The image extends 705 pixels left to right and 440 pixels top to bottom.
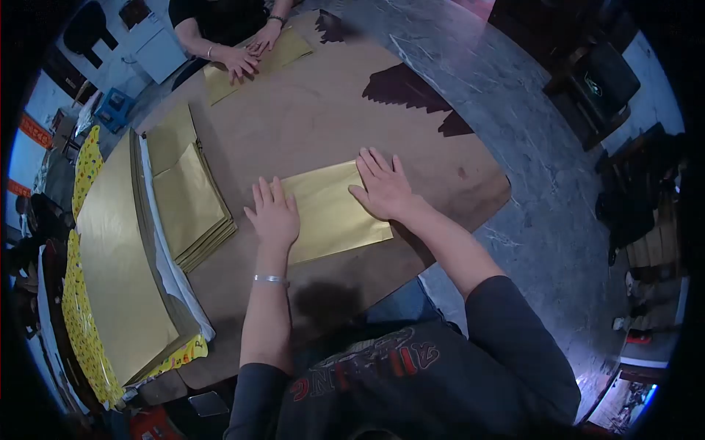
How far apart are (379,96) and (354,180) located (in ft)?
0.781

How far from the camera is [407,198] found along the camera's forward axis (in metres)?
0.390

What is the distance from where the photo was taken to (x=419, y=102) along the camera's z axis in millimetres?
479

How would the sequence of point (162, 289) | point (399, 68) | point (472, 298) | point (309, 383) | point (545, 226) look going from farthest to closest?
point (545, 226), point (399, 68), point (162, 289), point (472, 298), point (309, 383)

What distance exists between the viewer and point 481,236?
0.923 m

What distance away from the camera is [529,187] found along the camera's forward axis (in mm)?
926

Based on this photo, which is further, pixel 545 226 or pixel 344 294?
pixel 545 226

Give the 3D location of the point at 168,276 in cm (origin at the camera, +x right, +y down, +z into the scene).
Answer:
(-38.8, 11.9, 34.9)

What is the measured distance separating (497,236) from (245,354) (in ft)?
3.502

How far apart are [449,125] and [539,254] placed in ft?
2.900

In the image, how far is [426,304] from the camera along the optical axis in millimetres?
452

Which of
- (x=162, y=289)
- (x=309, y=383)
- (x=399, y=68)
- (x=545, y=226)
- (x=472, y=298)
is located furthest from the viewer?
(x=545, y=226)

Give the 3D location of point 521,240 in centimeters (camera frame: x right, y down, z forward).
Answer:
(82.4, 9.5, 87.0)

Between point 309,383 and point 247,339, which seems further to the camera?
point 247,339

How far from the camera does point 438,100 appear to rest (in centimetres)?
47.9

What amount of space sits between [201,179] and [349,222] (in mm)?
357

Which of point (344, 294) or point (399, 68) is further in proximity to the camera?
point (399, 68)

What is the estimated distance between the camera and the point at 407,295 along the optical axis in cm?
44.1

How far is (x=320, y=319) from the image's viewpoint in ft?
1.287

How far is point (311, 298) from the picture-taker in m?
0.397

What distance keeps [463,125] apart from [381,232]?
0.341 meters

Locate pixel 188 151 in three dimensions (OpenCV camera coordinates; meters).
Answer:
(-0.419, -0.179, 0.445)

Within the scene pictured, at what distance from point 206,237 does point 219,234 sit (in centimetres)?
3.1
